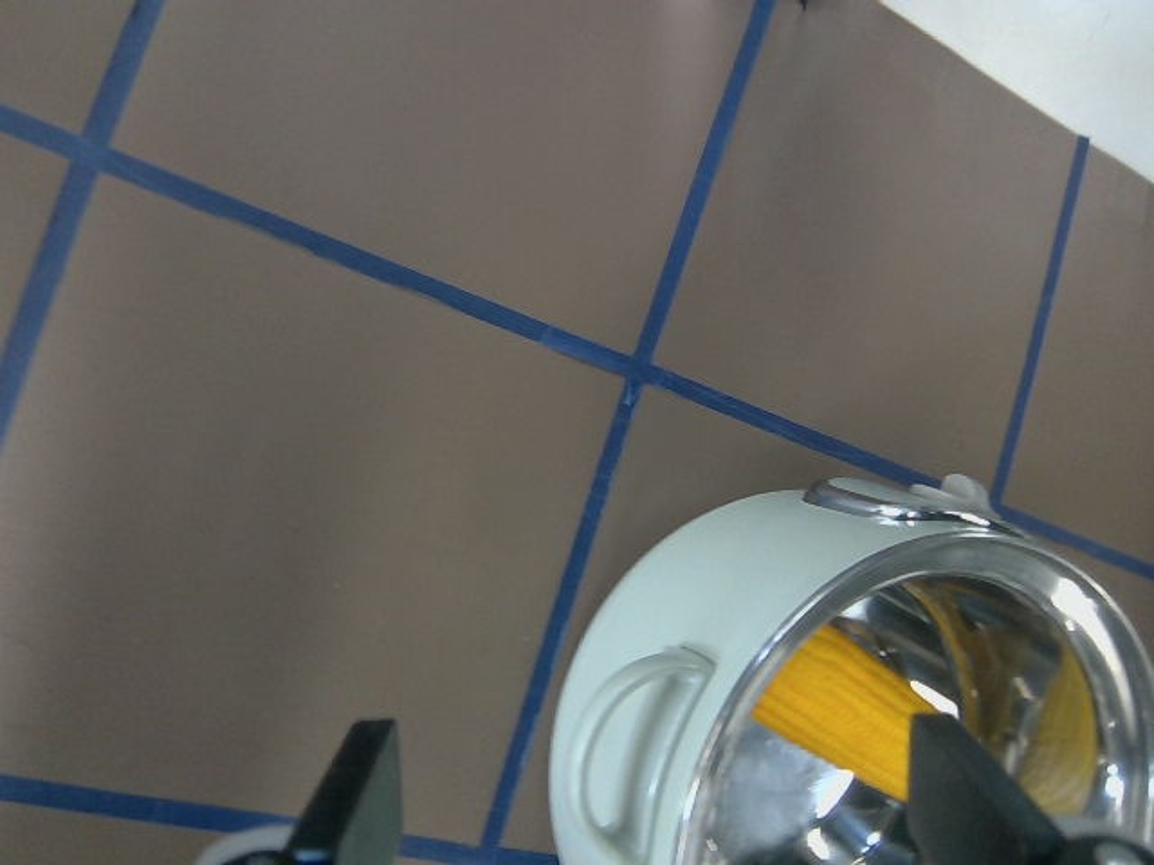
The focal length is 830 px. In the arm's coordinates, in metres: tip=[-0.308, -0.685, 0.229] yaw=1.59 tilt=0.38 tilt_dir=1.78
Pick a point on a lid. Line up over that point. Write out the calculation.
Lid: pixel (999, 638)
Spot straight below the gripper: (423, 551)
Gap right in the picture ≈ 0.246 m
Gap up in the picture ≈ -0.045 m
Picture right, in the arm's axes = (cos(yaw), sin(yaw)) = (cos(1.59), sin(1.59)) = (-0.019, 1.000)
Picture up, in the arm's axes = (-sin(yaw), cos(yaw)) = (-1.000, -0.019)
Move = gap right * picture right + gap up * picture up = 0.246 * (-0.019, 1.000) + (-0.045) * (-1.000, -0.019) = (0.040, 0.247) m
Target = tip + move = (-0.308, -0.685) + (0.040, 0.247) = (-0.268, -0.438) m
Length of the move = sqrt(0.040^2 + 0.247^2) = 0.250 m
Lined up already (within 0.02 m)? 0.250 >= 0.02, so no
